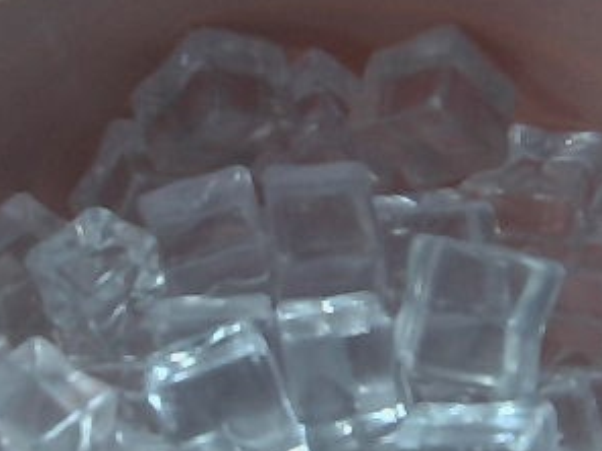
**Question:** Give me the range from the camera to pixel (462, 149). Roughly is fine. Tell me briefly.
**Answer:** Somewhere near 18 cm.

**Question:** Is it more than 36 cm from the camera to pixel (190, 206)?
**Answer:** No.

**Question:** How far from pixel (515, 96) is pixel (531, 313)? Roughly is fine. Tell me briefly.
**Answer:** Estimated: 4 cm.

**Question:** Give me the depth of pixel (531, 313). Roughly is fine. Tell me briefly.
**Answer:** It's about 17 cm away.

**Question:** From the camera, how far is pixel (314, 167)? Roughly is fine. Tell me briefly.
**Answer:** About 18 cm from the camera.

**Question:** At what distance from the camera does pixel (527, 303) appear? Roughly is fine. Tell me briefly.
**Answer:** 17 cm from the camera.

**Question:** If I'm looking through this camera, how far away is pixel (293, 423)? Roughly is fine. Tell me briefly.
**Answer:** Somewhere near 16 cm.

